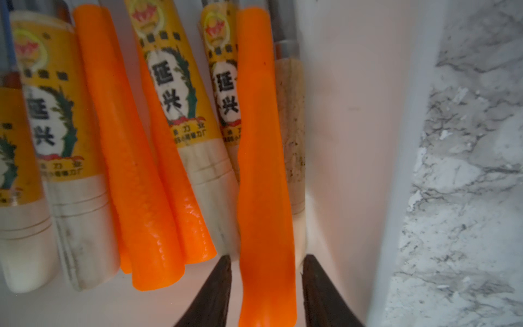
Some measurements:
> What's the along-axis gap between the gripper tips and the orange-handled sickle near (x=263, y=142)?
Something like 1.4 cm.
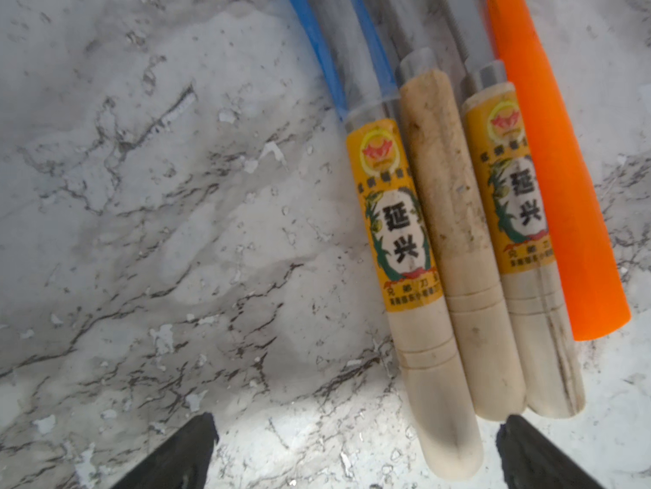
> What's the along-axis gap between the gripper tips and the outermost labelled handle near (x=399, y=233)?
Something like 3.4 cm.
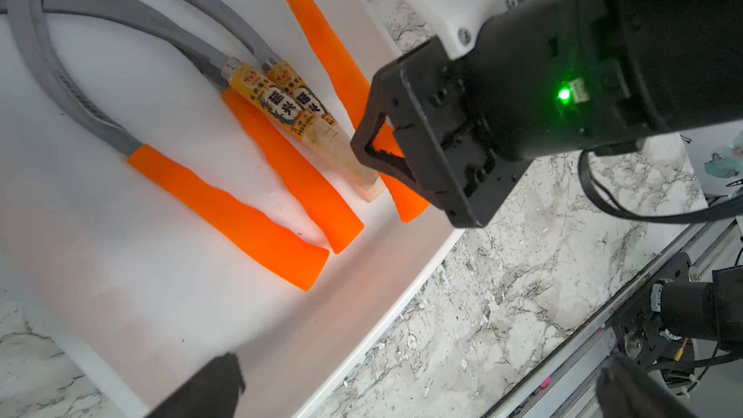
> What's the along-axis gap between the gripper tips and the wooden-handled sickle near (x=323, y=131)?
Something like 19.5 cm.
